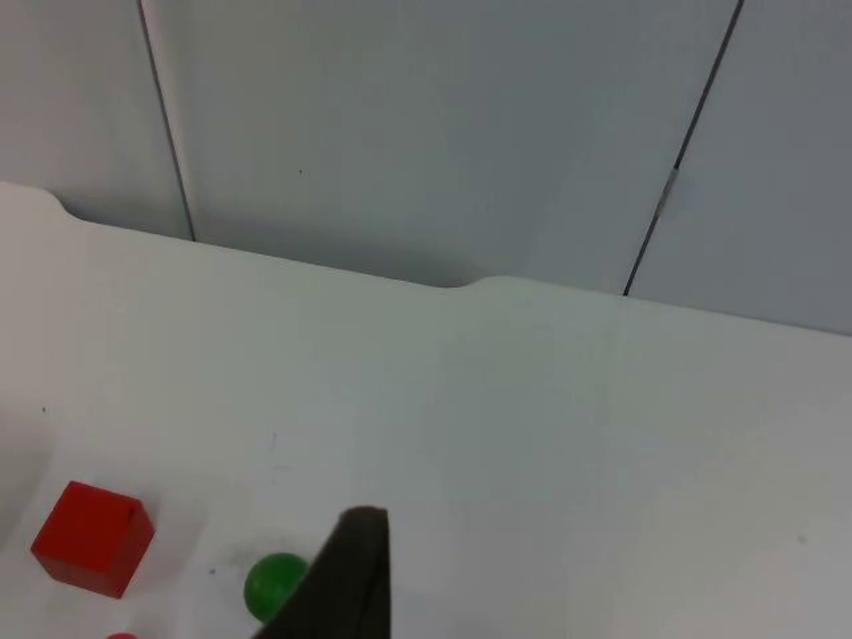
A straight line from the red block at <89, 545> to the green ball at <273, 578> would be 113 mm long.
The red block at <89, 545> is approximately 63 mm in width.
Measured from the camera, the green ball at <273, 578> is 504 mm away.
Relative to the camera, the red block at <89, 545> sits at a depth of 499 mm.
